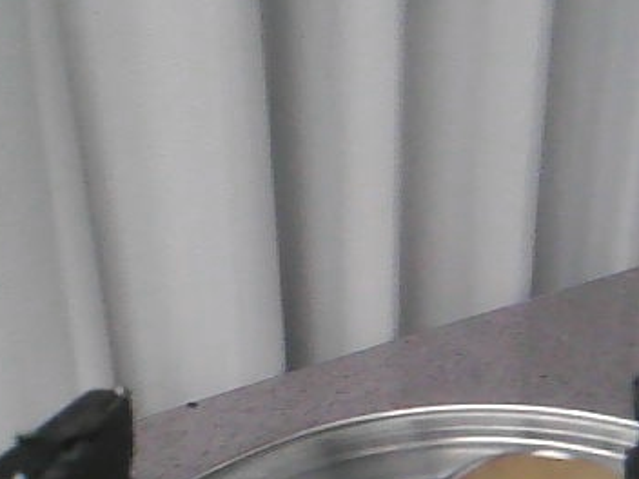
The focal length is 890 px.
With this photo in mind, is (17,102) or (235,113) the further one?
(235,113)

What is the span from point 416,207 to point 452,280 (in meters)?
0.074

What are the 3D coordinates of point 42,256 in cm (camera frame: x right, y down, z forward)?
(-15.2, 0.9, 50.6)

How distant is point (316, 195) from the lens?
606mm

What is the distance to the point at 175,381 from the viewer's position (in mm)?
582

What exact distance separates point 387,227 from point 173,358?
166 millimetres

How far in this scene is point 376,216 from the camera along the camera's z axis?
61.0 cm

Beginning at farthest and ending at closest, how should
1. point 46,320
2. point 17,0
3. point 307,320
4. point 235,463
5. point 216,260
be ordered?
point 307,320, point 216,260, point 46,320, point 17,0, point 235,463

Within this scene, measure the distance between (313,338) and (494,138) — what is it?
0.198 metres

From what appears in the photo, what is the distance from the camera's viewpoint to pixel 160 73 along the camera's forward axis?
1.680 feet

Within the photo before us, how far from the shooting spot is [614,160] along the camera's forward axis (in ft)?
2.417

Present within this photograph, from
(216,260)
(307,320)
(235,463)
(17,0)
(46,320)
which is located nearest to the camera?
(235,463)

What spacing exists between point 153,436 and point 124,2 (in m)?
0.249

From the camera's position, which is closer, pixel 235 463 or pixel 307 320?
pixel 235 463

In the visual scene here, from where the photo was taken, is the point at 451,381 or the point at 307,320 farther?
the point at 307,320

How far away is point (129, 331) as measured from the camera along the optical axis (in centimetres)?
55.9

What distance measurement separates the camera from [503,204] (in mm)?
675

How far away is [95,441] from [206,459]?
17.22 inches

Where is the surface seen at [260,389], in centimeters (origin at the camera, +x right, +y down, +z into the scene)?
(-3.8, 9.8, 58.8)

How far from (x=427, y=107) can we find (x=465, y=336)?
0.169 meters

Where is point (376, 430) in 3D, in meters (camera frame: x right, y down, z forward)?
(0.019, 0.063, 0.292)

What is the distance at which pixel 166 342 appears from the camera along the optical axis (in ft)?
1.875

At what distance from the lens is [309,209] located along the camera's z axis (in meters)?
0.611
